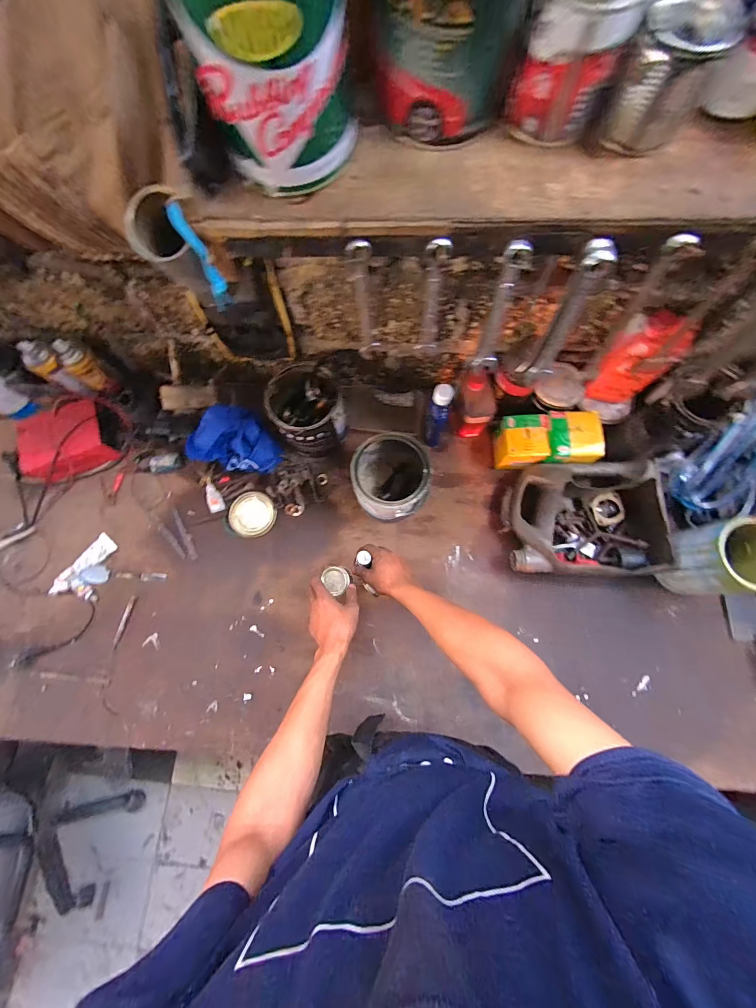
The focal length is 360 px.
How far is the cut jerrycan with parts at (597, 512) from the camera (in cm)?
77.1
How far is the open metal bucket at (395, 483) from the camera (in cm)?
76.0
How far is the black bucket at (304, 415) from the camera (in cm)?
79.8
